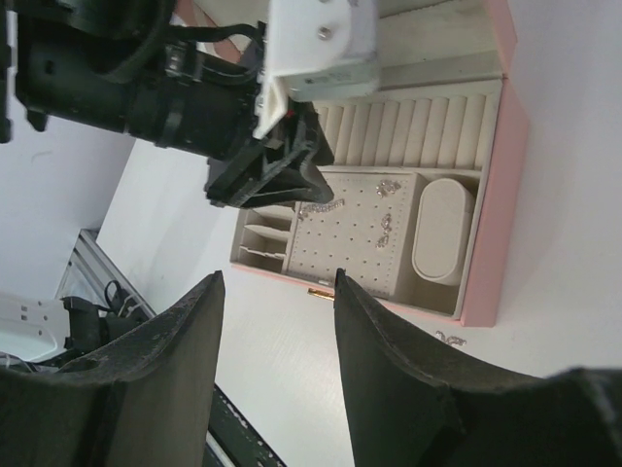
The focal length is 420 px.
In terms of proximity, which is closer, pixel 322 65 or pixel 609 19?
pixel 322 65

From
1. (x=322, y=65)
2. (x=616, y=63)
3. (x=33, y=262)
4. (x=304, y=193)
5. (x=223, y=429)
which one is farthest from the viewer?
(x=33, y=262)

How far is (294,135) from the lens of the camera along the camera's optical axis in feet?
0.718

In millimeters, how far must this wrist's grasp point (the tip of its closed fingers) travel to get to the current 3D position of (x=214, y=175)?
128

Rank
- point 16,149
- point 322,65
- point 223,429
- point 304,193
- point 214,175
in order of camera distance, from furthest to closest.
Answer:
1. point 16,149
2. point 223,429
3. point 304,193
4. point 214,175
5. point 322,65

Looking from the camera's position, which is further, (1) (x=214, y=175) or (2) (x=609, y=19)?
(2) (x=609, y=19)

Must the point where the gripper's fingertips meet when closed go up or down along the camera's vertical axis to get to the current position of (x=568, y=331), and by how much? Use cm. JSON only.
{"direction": "down", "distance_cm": 5.3}

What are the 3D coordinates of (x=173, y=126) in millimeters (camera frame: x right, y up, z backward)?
(-73, 57, -218)

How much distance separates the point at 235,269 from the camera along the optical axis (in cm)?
52.3

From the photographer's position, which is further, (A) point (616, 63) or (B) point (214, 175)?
(A) point (616, 63)

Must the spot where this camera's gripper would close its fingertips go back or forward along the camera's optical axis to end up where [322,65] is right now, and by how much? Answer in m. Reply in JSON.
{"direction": "forward", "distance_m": 0.020}

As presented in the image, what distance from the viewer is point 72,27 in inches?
7.16

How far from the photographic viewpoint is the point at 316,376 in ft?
1.400

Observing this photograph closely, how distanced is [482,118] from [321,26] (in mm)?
177

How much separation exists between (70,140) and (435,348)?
79.6 cm

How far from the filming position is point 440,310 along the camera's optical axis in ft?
0.957

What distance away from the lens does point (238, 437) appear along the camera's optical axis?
0.469 m

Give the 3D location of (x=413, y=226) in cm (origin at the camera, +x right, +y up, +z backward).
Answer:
(7.5, 0.5, -31.6)

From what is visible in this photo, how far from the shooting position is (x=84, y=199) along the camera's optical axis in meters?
0.774

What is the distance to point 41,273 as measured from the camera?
774mm

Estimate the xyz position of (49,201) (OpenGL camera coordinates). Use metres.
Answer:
(-0.479, 0.058, -0.731)

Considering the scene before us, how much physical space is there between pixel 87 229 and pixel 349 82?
2.536 ft

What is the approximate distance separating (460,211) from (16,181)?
2.372ft

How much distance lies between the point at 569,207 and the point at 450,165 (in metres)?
0.097

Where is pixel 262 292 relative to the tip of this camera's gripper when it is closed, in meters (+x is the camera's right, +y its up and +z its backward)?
(-0.045, -0.052, -0.341)

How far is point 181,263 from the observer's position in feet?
1.938

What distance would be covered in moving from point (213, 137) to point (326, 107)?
0.189 meters
